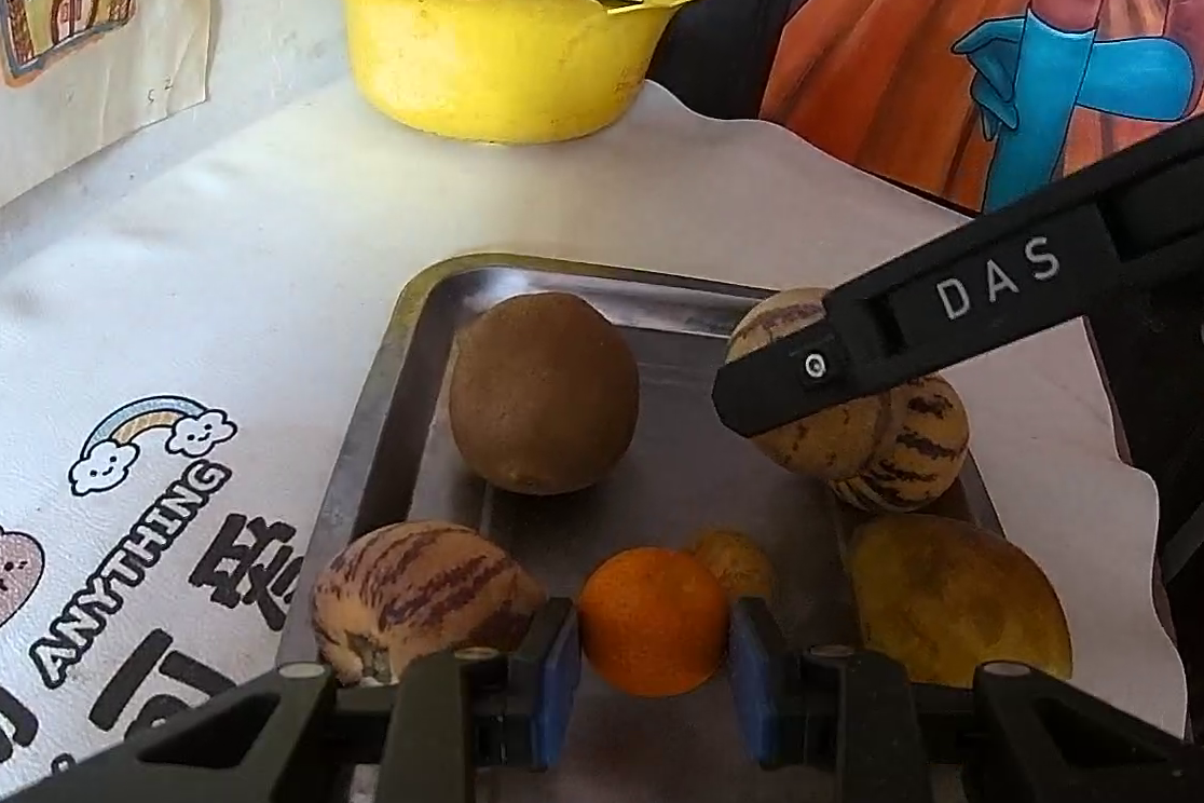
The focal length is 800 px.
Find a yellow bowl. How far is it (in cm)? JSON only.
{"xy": [493, 55], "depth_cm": 35.1}
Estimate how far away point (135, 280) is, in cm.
27.7
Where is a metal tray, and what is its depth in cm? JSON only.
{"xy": [387, 433], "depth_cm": 23.0}
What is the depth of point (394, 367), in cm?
25.2
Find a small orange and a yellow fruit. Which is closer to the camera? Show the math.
Small orange: at (654, 616), depth ≈ 14.8 cm
Yellow fruit: at (957, 604), depth ≈ 17.6 cm
Compare the depths: 14.8 < 17.6
Closer to the camera: small orange
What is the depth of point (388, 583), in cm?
15.6
